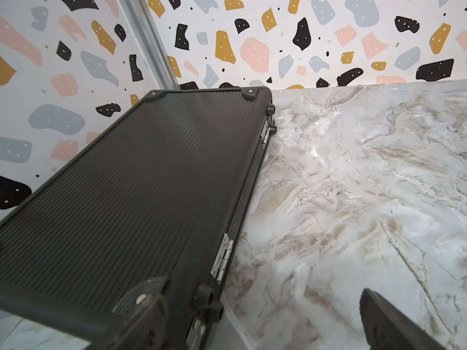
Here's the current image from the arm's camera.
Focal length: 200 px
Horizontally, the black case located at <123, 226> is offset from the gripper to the left.
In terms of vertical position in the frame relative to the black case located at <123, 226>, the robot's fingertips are further down.
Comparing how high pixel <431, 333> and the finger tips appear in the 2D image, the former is lower.
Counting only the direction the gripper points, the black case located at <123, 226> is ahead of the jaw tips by 6.9 centimetres.
